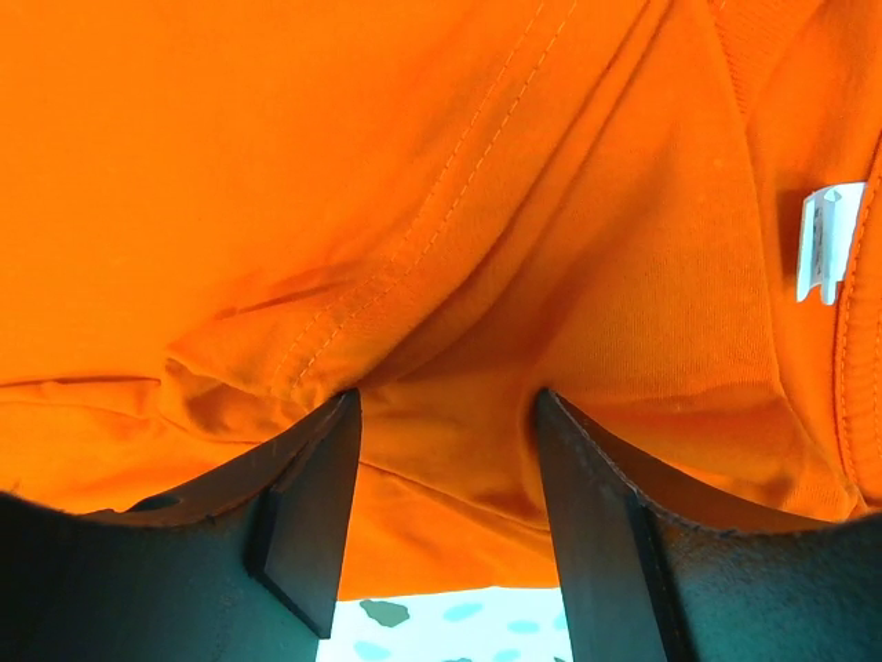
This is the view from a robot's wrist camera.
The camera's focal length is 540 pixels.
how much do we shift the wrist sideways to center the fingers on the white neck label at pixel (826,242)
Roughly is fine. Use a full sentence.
Lining my fingers up with the white neck label at pixel (826,242) takes a sideways move of 9 cm right.
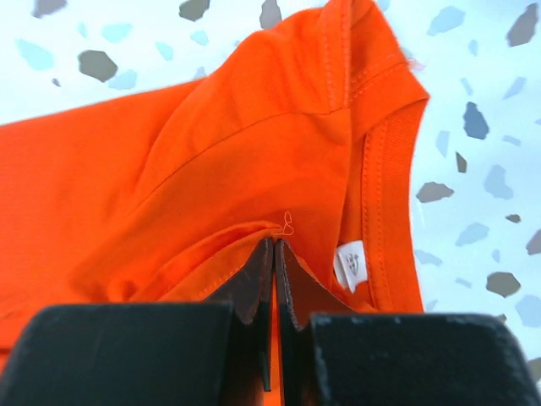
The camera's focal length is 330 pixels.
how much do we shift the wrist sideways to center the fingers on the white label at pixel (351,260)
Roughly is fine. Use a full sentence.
Lining my fingers up with the white label at pixel (351,260) takes a sideways move of 4 cm right.
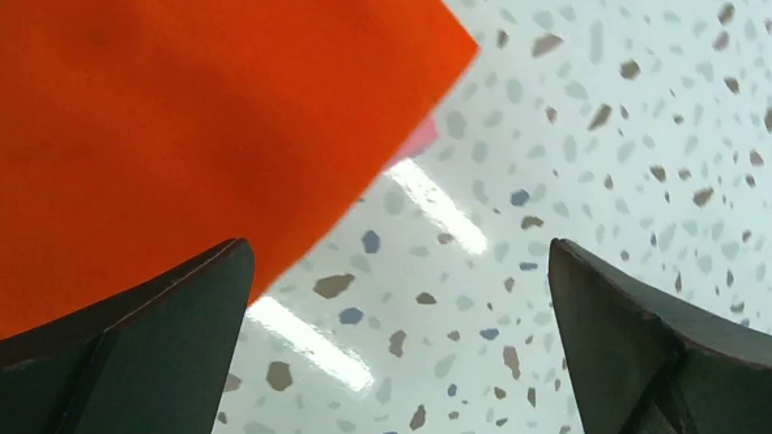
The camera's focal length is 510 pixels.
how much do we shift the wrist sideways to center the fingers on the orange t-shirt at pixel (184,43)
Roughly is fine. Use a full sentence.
Lining my fingers up with the orange t-shirt at pixel (184,43) takes a sideways move of 9 cm left.
